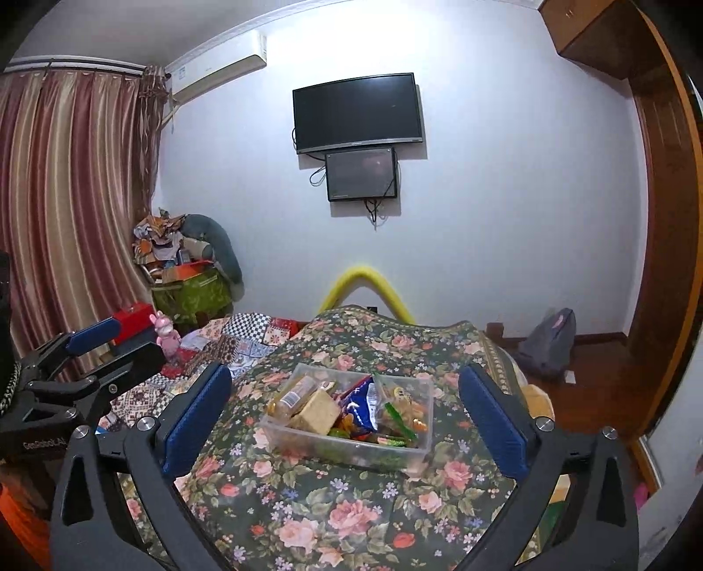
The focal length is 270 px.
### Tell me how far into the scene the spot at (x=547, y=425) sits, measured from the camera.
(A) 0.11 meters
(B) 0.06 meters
B

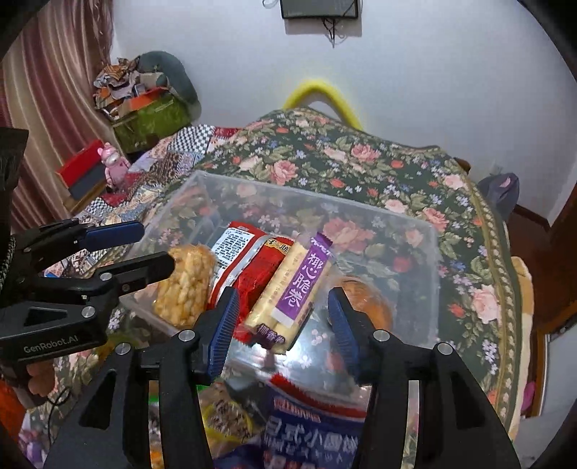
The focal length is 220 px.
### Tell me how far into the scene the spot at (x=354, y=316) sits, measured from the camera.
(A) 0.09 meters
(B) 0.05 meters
A

